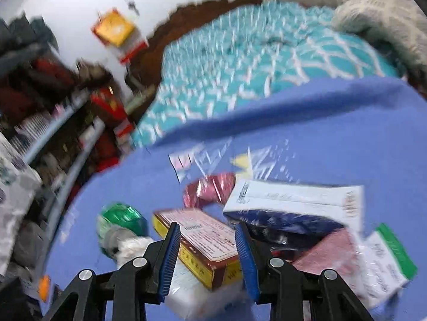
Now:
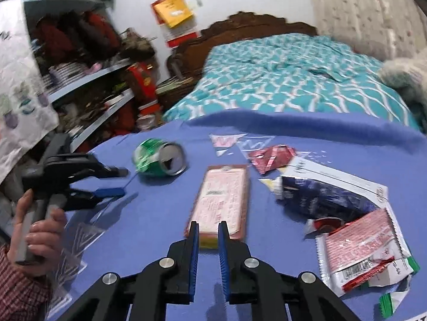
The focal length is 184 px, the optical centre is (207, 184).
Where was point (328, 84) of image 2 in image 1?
[283, 53]
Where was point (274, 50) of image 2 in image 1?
[223, 32]
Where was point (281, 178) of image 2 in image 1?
[224, 214]
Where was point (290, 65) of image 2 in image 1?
[242, 44]
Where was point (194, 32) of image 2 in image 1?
[143, 43]
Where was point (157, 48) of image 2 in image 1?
[112, 70]
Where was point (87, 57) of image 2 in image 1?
[46, 104]
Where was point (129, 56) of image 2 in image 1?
[87, 86]
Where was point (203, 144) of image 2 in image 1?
[165, 170]
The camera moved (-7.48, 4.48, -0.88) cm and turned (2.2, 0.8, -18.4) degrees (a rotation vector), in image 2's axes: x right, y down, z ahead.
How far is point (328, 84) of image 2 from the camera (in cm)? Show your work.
In image 1: (283, 53)
Lens distortion: too large to triangulate
Depth ≈ 56.9 cm
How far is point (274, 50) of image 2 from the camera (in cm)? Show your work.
In image 1: (223, 32)
Lens distortion: too large to triangulate
Depth ≈ 127.0 cm
